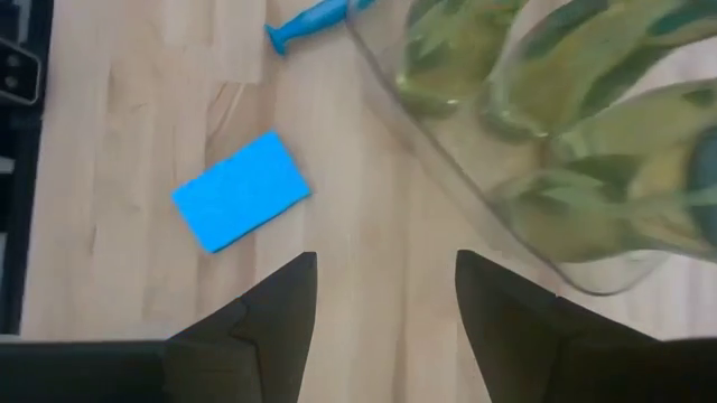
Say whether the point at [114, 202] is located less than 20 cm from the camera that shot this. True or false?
False.
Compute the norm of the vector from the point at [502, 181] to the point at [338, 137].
15.3 cm.
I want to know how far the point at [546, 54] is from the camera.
22.6 cm.
